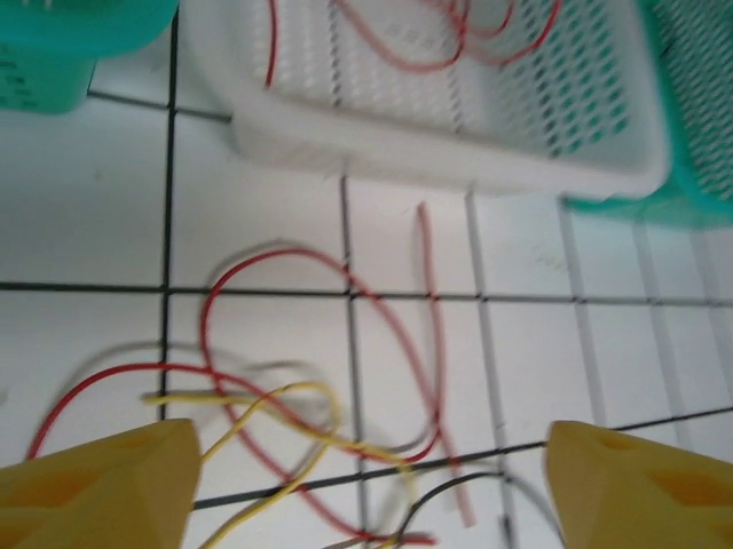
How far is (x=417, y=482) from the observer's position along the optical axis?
0.846 feet

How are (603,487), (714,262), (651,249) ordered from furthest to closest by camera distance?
(714,262), (651,249), (603,487)

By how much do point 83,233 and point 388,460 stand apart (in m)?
0.193

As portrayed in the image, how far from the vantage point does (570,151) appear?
296mm

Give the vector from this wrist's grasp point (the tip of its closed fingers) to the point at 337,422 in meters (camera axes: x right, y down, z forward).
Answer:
(-0.016, 0.043, 0.147)

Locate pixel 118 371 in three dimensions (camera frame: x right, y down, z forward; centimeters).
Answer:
(-11.0, 4.2, 20.1)

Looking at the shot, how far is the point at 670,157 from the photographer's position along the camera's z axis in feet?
0.859

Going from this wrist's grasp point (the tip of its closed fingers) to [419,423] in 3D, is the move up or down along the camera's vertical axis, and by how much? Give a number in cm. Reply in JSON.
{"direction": "down", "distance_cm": 5.2}

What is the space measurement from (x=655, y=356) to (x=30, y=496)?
438 millimetres

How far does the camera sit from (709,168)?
45.4 cm

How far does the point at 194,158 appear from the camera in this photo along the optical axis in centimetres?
24.2

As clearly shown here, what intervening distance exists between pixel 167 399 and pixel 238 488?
0.055 metres

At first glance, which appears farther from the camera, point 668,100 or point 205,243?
point 668,100

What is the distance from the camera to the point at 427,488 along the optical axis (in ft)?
0.851

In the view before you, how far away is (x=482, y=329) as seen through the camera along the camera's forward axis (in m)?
0.305

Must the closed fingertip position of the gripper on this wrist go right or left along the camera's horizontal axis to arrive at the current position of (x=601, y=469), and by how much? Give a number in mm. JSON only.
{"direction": "right", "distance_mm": 37}

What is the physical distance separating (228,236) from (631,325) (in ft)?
1.096

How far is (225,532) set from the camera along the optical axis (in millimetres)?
206

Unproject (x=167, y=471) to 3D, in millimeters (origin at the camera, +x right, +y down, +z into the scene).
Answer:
(-34, 34, 77)

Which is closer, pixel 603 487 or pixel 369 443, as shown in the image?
pixel 603 487

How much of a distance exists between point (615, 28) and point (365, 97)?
0.162m

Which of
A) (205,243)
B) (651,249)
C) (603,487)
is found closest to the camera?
(603,487)

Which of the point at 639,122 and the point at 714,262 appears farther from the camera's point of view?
the point at 714,262

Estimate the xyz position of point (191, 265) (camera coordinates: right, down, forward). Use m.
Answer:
(-0.087, -0.006, 0.229)

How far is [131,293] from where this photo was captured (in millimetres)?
213

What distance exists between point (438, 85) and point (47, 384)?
0.302 metres

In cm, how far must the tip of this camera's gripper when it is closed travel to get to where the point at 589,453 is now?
4.1
